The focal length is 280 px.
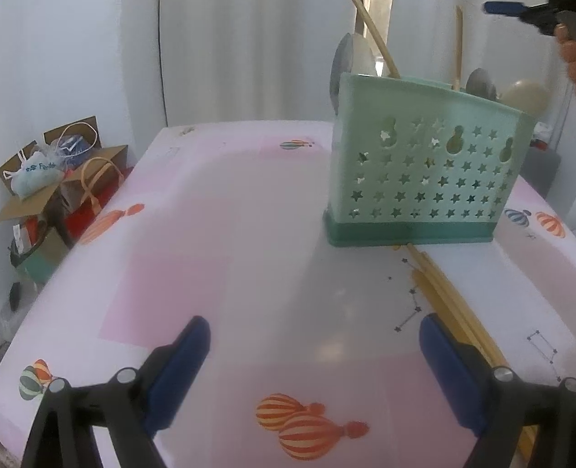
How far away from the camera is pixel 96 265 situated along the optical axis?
0.216m

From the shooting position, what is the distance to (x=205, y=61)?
95.4cm

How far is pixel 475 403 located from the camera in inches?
2.17

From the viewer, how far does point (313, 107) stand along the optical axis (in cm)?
108.2

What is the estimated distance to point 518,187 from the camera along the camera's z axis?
352mm

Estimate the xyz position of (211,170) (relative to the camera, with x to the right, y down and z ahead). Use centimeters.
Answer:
(-10.2, -8.4, 35.6)

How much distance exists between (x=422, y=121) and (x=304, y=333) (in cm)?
16.7

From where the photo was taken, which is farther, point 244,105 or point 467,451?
point 244,105

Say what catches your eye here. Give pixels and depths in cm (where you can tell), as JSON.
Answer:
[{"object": "mint-green star-pierced caddy", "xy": [428, 181], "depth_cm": 20.6}, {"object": "pink table", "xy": [223, 226], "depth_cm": 25.8}, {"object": "leaning chopstick", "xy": [377, 35]}]

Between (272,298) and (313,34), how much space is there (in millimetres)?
1082

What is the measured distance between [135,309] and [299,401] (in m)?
0.133

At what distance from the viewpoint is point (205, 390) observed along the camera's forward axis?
13.5 cm

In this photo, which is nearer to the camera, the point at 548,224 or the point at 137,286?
the point at 137,286

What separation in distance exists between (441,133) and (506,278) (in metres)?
0.145

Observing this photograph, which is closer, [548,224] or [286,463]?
[286,463]

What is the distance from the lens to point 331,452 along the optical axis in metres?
0.107

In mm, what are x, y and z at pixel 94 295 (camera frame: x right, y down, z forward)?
(-162, 47, 188)

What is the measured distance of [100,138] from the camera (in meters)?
0.876
